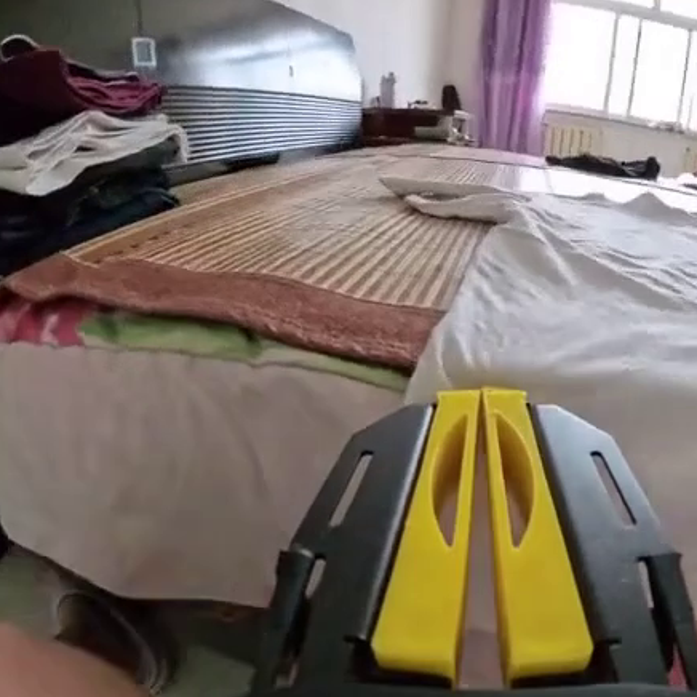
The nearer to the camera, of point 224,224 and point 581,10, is point 224,224.
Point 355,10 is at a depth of 249.1 cm.
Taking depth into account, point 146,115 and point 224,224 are 29.8 cm apart.
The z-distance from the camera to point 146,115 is 64.8 cm.
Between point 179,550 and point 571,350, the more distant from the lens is point 179,550.
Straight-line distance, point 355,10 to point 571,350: 311.3 cm.
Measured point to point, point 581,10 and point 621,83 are 93.1 cm apart.
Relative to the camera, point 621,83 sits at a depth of 368.8 cm.
